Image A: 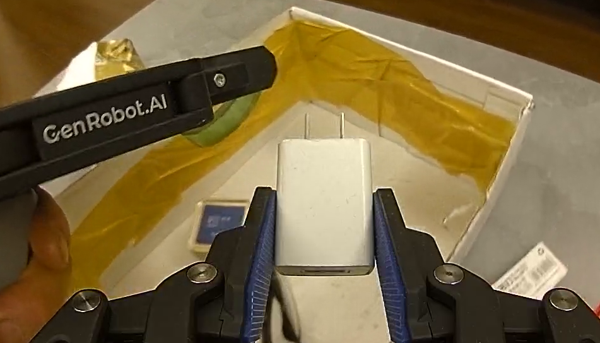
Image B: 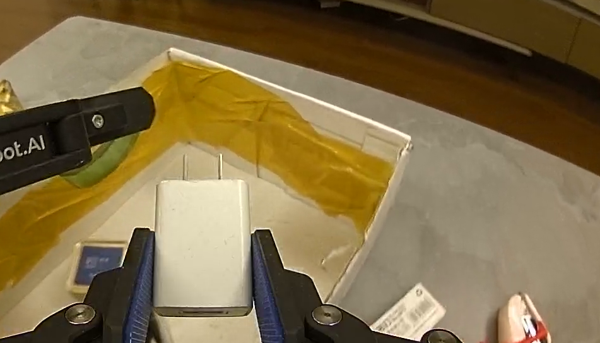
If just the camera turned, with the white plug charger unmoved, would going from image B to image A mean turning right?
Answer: no
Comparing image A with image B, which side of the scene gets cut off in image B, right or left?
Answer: left
